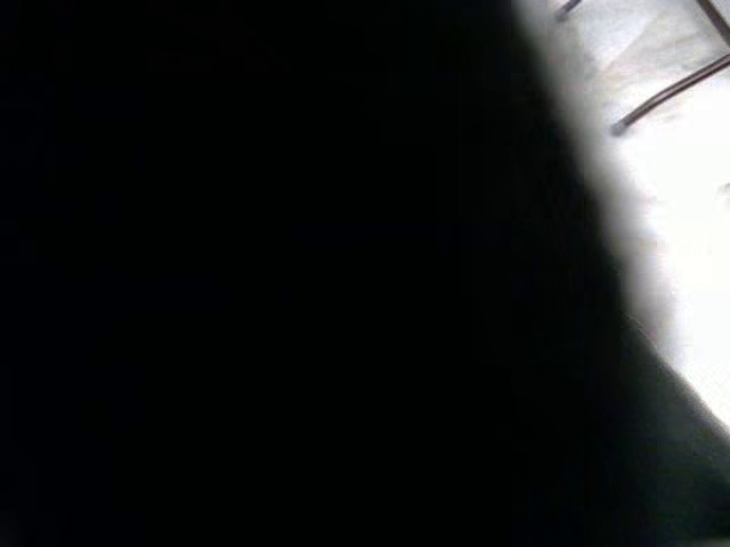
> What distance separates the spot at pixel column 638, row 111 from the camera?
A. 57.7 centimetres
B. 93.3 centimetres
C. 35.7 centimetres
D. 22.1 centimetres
B
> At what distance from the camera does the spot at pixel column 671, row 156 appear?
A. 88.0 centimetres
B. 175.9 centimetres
A
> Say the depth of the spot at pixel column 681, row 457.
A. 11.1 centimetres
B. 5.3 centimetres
A
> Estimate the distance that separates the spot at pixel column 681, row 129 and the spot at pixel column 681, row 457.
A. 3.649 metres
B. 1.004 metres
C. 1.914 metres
B
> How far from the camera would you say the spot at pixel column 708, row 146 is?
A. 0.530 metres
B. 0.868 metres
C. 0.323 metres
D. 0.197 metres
B
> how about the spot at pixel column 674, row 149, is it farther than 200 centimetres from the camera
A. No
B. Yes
A
